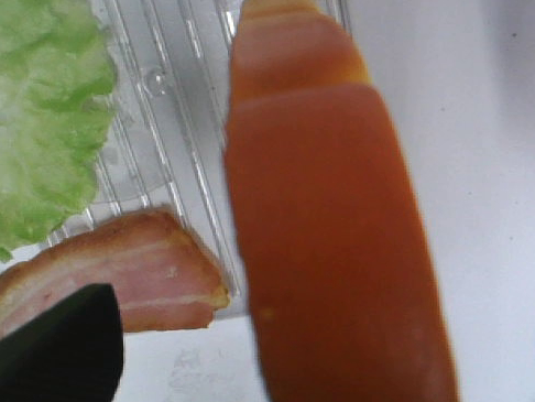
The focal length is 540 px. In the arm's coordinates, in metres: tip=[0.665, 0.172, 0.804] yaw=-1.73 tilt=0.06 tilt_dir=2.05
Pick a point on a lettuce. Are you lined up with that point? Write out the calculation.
Lettuce: pixel (47, 71)
Where the gripper would land: (336, 178)
Offset right in the image ~ -0.091 m
Offset up in the image ~ 0.038 m
Image right, in the arm's axes = (cos(yaw), sin(yaw)) = (cos(-1.73), sin(-1.73)) = (-0.159, -0.987)
Image up, in the arm's axes = (-sin(yaw), cos(yaw)) = (0.987, -0.159)
Move = offset right * image right + offset up * image up = -0.091 * (-0.159, -0.987) + 0.038 * (0.987, -0.159) = (0.052, 0.084) m
Target = tip + move = (0.665, 0.172) + (0.052, 0.084) = (0.717, 0.256) m
Length of the move = sqrt(0.052**2 + 0.084**2) = 0.099 m
Lined up (within 0.02 m)? 0.099 >= 0.02, so no
